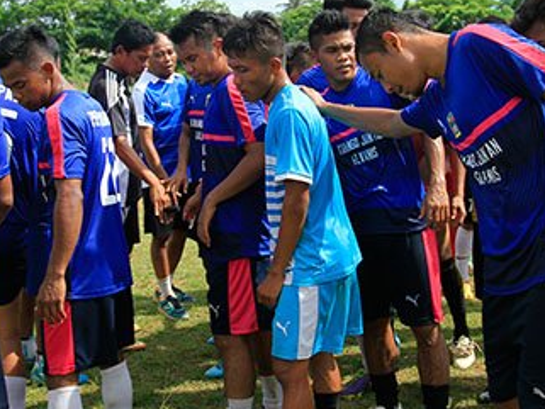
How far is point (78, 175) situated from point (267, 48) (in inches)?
44.1

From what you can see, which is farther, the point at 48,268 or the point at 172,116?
the point at 172,116

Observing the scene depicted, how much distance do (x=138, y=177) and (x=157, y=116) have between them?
1236 millimetres

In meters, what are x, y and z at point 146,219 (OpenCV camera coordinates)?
(-1.28, 0.16, 7.67)

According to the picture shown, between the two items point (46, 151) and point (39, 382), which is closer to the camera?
point (46, 151)

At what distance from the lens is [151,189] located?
5.62m

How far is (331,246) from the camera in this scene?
12.3 ft

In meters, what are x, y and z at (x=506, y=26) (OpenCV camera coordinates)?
(1.00, -0.76, 3.28)

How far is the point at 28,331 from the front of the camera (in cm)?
587

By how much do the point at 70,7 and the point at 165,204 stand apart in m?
64.9

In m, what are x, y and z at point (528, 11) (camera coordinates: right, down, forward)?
(1.13, -0.86, 3.41)

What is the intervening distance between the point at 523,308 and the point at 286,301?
115 cm

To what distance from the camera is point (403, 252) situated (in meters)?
4.36

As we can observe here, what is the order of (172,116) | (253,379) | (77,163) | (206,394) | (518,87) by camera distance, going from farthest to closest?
(172,116) → (206,394) → (253,379) → (77,163) → (518,87)

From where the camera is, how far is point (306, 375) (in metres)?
3.79

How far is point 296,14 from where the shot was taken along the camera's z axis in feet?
248

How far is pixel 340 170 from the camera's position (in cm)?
453

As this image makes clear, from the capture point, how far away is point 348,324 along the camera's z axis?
3941mm

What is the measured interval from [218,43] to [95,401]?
106 inches

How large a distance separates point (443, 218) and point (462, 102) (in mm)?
1391

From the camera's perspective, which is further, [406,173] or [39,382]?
[39,382]

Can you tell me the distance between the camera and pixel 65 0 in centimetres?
6556

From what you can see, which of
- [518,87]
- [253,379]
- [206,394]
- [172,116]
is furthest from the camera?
[172,116]
